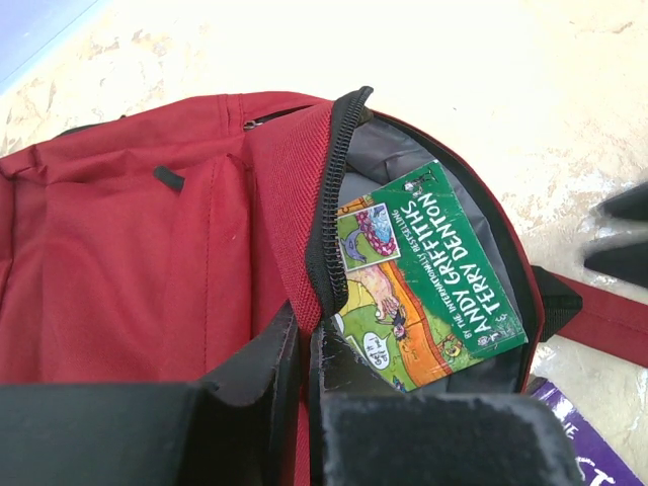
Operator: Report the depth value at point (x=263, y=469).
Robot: Roughly 6.0 centimetres.
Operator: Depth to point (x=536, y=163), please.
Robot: The camera is 31.6 centimetres from point (x=536, y=163).
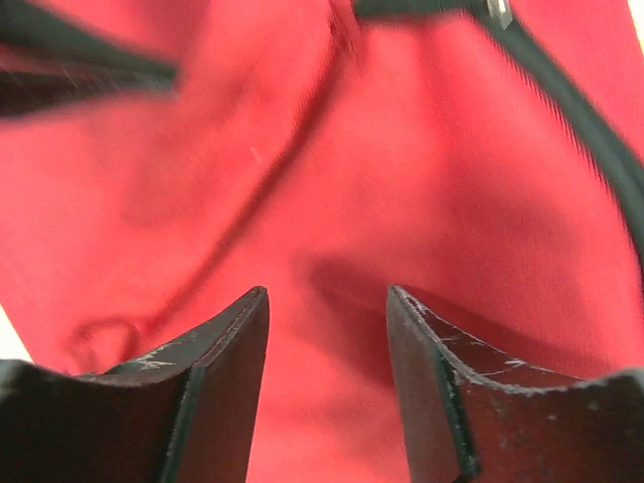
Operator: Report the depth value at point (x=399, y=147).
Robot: Roughly 14.3 centimetres.
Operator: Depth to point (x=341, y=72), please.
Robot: The camera is 14.7 centimetres from point (x=341, y=72).
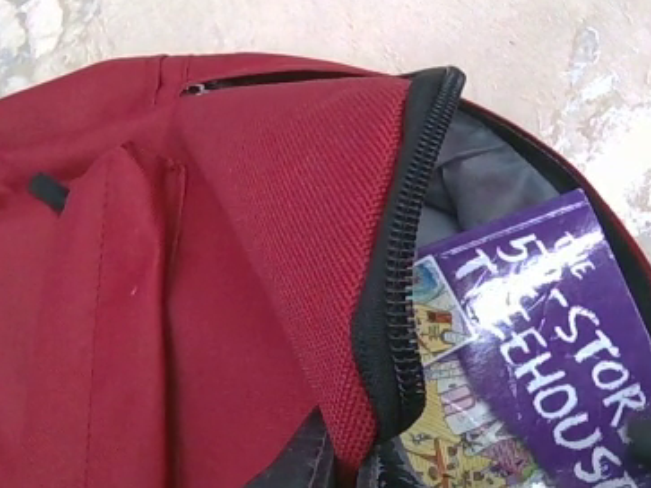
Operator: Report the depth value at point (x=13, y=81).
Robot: Roughly 42.7 centimetres.
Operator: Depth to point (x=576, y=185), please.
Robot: The camera is 29.1 centimetres from point (x=576, y=185).
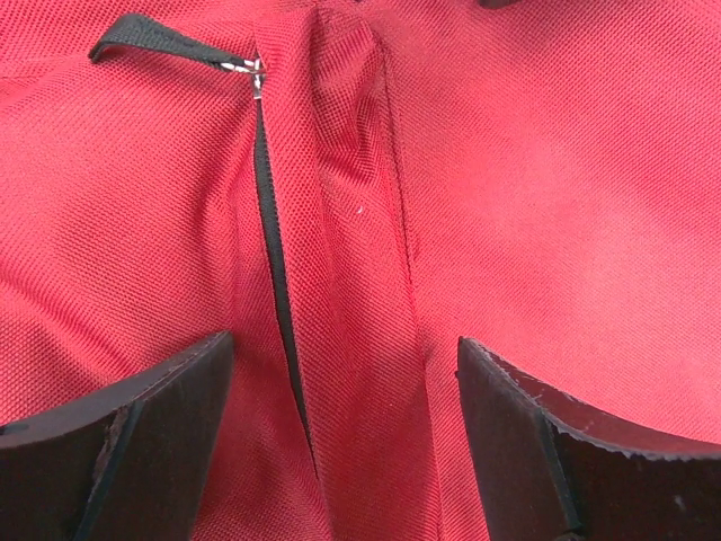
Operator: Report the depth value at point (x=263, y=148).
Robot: Roughly 12.0 centimetres.
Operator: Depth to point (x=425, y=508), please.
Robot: The camera is 15.7 centimetres from point (x=425, y=508).
